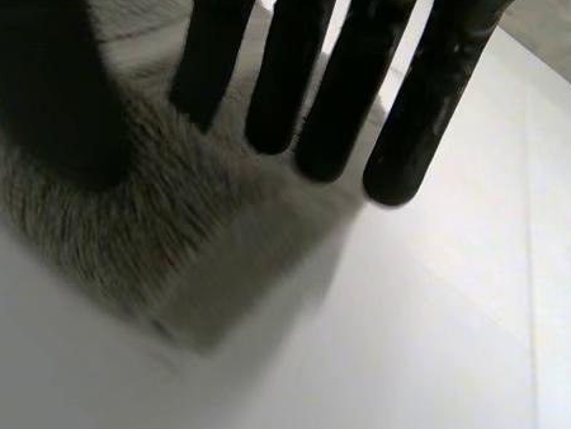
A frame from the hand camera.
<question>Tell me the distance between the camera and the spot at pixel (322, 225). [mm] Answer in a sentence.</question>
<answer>The camera is separated from the spot at pixel (322, 225) by 181 mm.</answer>
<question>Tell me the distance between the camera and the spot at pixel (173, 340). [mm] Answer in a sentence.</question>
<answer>The camera is separated from the spot at pixel (173, 340) by 125 mm.</answer>
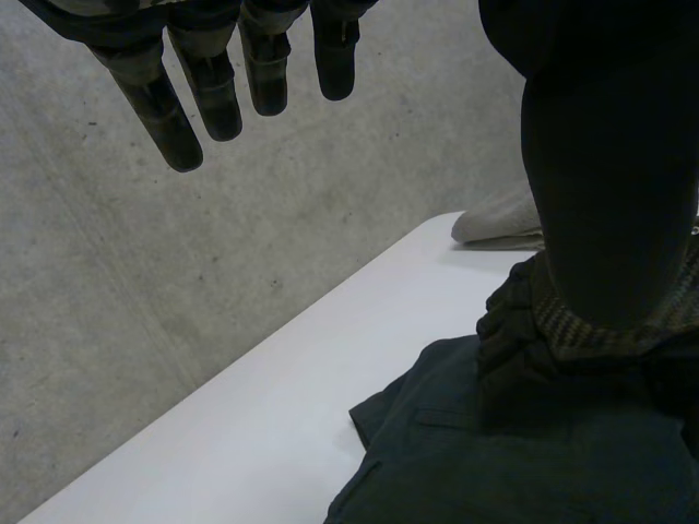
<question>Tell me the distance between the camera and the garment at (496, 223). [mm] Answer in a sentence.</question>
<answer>The camera is separated from the garment at (496, 223) by 648 mm.</answer>
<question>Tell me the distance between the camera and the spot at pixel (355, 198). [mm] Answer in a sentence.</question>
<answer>The camera is separated from the spot at pixel (355, 198) by 899 mm.</answer>
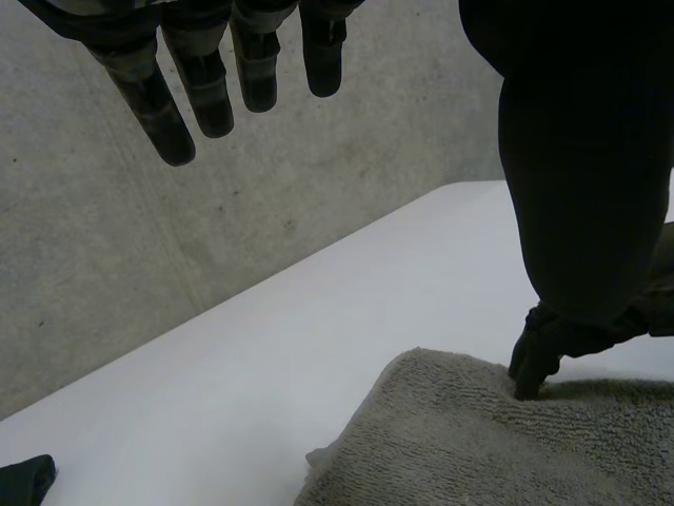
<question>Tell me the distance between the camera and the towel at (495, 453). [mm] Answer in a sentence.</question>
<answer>The camera is separated from the towel at (495, 453) by 271 mm.</answer>
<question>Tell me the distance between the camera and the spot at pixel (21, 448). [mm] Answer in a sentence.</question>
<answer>The camera is separated from the spot at pixel (21, 448) by 477 mm.</answer>
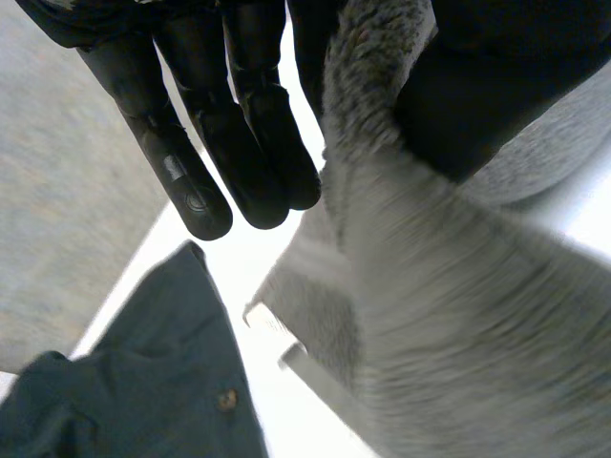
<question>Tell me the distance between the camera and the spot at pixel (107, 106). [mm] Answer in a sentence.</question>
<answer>The camera is separated from the spot at pixel (107, 106) by 596 mm.</answer>
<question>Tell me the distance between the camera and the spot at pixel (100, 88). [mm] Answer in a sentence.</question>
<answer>The camera is separated from the spot at pixel (100, 88) by 584 mm.</answer>
